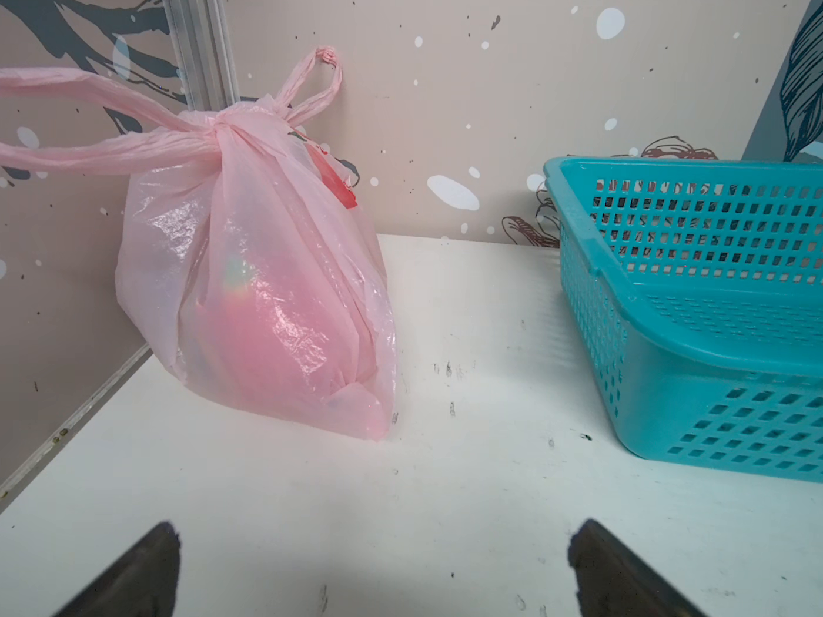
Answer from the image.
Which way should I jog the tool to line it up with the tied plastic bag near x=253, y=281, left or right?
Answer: left
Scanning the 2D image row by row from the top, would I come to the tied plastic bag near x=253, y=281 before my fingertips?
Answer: yes
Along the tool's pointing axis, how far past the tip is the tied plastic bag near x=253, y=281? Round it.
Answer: 14 centimeters
